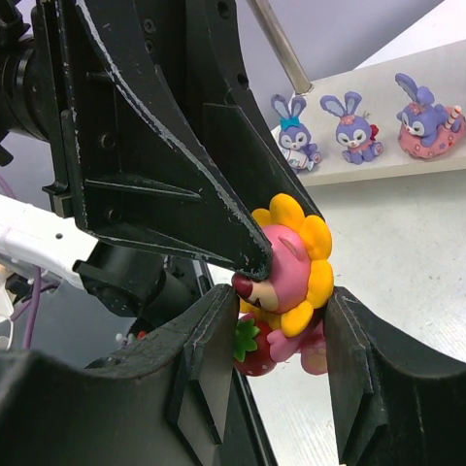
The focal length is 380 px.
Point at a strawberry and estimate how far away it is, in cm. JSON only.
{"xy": [252, 361], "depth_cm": 14.1}
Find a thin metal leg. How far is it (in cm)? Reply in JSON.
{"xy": [272, 34], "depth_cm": 49.5}
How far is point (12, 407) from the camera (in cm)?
3.3
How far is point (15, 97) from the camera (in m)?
0.18
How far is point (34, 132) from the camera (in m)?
0.19
